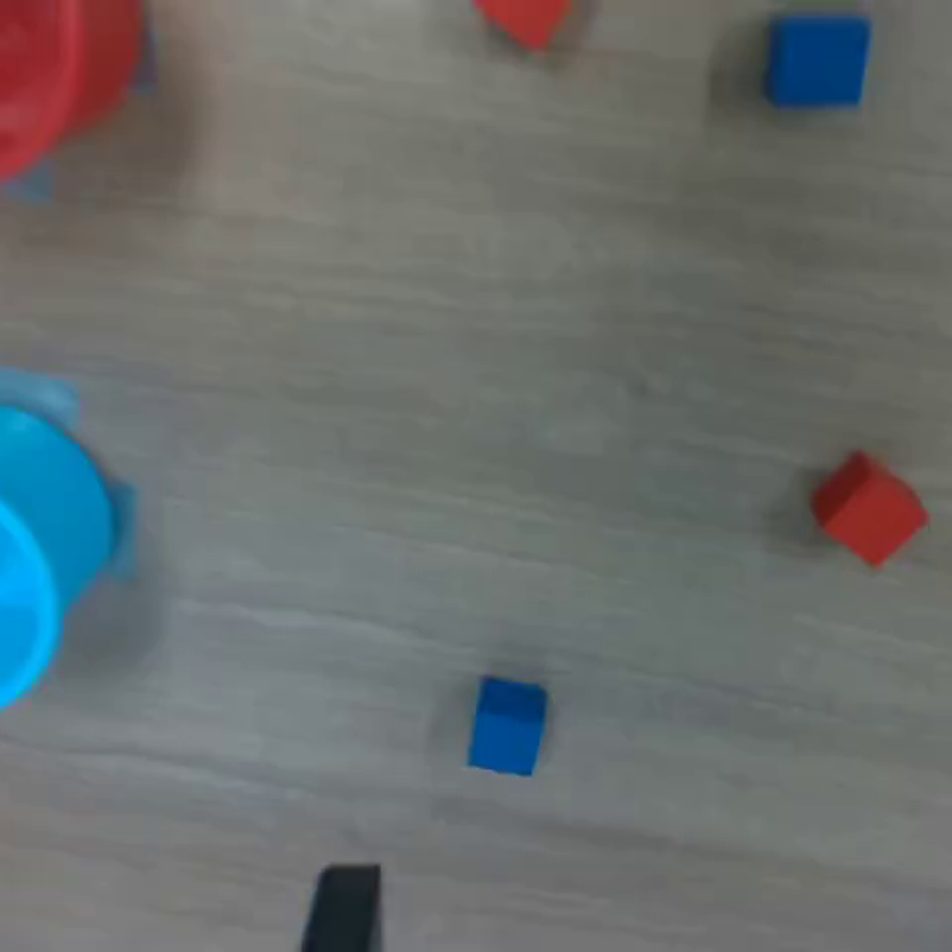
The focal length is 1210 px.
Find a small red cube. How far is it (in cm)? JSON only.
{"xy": [869, 510], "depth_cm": 41.3}
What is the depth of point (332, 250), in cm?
42.1
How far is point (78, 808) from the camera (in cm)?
51.9
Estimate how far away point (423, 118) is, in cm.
40.2
